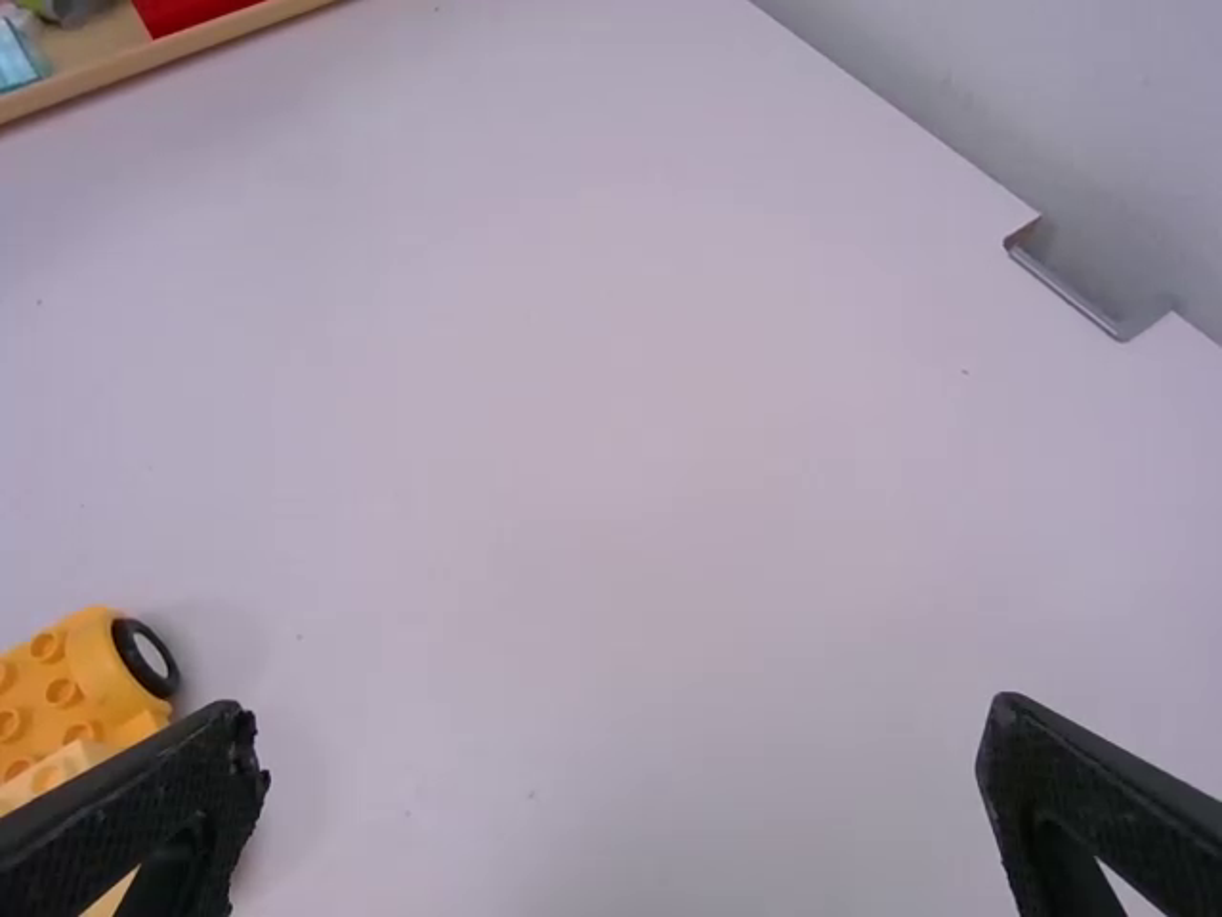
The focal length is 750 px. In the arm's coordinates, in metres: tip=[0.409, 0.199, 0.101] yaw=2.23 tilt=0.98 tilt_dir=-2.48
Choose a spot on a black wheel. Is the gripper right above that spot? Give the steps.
Black wheel: pixel (146, 654)
Going straight down, the gripper lands at: (624, 830)
Offset right in the picture ≈ -0.145 m
Offset up in the picture ≈ 0.048 m
Picture right, in the arm's axes = (cos(yaw), sin(yaw)) = (cos(2.23), sin(2.23)) = (-0.612, 0.790)
Picture up, in the arm's axes = (-sin(yaw), cos(yaw)) = (-0.790, -0.612)
Move = offset right * picture right + offset up * picture up = -0.145 * (-0.612, 0.790) + 0.048 * (-0.790, -0.612) = (0.051, -0.144) m
New position = tip + move = (0.409, 0.199) + (0.051, -0.144) = (0.460, 0.055) m
Length of the move = sqrt(0.051^2 + (-0.144)^2) = 0.153 m
Lined up (within 0.02 m)? 0.153 >= 0.02, so no
